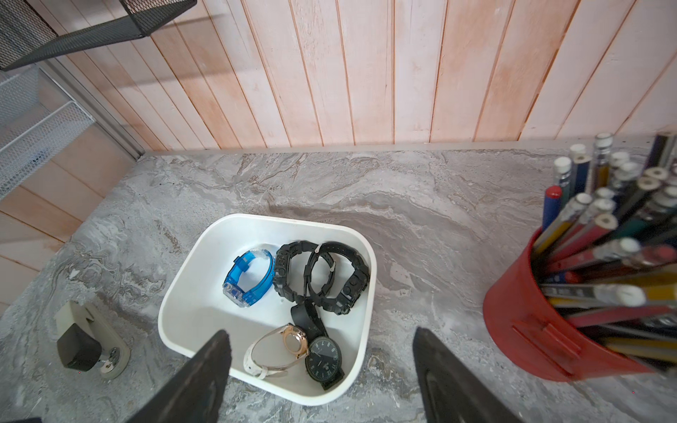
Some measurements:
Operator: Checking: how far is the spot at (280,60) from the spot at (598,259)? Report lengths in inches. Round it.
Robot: Around 17 inches.
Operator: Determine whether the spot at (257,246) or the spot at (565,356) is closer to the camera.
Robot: The spot at (565,356).
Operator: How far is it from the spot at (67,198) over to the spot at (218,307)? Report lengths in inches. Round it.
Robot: Around 20 inches.
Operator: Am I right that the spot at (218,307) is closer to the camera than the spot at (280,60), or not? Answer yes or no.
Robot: Yes.
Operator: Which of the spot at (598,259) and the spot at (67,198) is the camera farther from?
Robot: The spot at (67,198).
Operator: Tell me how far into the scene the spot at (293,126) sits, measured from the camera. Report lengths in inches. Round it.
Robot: Around 19 inches.
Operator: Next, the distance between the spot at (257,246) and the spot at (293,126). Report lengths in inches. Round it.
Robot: Around 10 inches.
